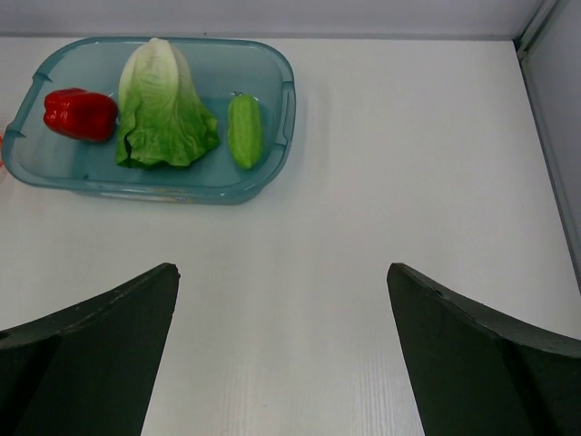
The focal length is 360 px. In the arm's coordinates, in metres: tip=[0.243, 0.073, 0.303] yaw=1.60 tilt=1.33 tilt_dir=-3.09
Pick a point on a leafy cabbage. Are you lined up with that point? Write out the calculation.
Leafy cabbage: pixel (163, 100)
Going straight down, the gripper lands at: (297, 350)
Offset right in the picture ≈ -0.167 m
Offset up in the picture ≈ 0.289 m
Picture right, in the arm's axes = (cos(yaw), sin(yaw)) = (cos(1.60), sin(1.60)) = (-0.029, 1.000)
Picture up, in the arm's axes = (-sin(yaw), cos(yaw)) = (-1.000, -0.029)
Move = offset right * picture right + offset up * picture up = -0.167 * (-0.029, 1.000) + 0.289 * (-1.000, -0.029) = (-0.284, -0.175) m
Target = tip + move = (0.243, 0.073) + (-0.284, -0.175) = (-0.041, -0.102) m
Length of the move = sqrt((-0.284)^2 + (-0.175)^2) = 0.334 m
Lined up (within 0.02 m)? 0.334 >= 0.02, so no
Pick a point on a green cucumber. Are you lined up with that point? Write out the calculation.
Green cucumber: pixel (243, 132)
Going straight down, the gripper lands at: (297, 350)
Offset right in the picture ≈ -0.070 m
Offset up in the picture ≈ 0.272 m
Picture right, in the arm's axes = (cos(yaw), sin(yaw)) = (cos(1.60), sin(1.60)) = (-0.029, 1.000)
Picture up, in the arm's axes = (-sin(yaw), cos(yaw)) = (-1.000, -0.029)
Move = offset right * picture right + offset up * picture up = -0.070 * (-0.029, 1.000) + 0.272 * (-1.000, -0.029) = (-0.270, -0.078) m
Target = tip + move = (0.243, 0.073) + (-0.270, -0.078) = (-0.027, -0.005) m
Length of the move = sqrt((-0.270)^2 + (-0.078)^2) = 0.281 m
Lined up (within 0.02 m)? 0.281 >= 0.02, so no
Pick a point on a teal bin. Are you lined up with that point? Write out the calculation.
Teal bin: pixel (286, 91)
Going straight down, the gripper lands at: (297, 350)
Offset right in the picture ≈ -0.011 m
Offset up in the picture ≈ 0.310 m
Picture right, in the arm's axes = (cos(yaw), sin(yaw)) = (cos(1.60), sin(1.60)) = (-0.029, 1.000)
Picture up, in the arm's axes = (-sin(yaw), cos(yaw)) = (-1.000, -0.029)
Move = offset right * picture right + offset up * picture up = -0.011 * (-0.029, 1.000) + 0.310 * (-1.000, -0.029) = (-0.310, -0.020) m
Target = tip + move = (0.243, 0.073) + (-0.310, -0.020) = (-0.067, 0.053) m
Length of the move = sqrt((-0.310)^2 + (-0.020)^2) = 0.311 m
Lined up (within 0.02 m)? 0.311 >= 0.02, so no
